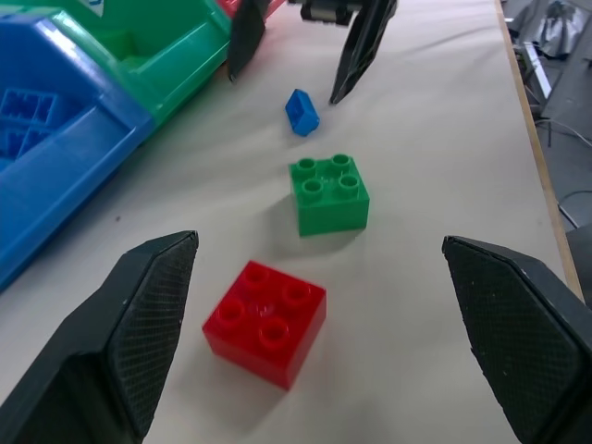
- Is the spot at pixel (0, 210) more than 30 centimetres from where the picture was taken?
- No.
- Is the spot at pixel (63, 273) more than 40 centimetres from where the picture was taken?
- No.
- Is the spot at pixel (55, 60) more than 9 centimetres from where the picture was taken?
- Yes.
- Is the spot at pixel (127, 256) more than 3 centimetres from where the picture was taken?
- Yes.
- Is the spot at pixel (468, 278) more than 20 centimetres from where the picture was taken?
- No.
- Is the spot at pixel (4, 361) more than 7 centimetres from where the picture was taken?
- Yes.
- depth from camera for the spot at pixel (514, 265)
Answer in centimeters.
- Approx. 7.5 centimetres.
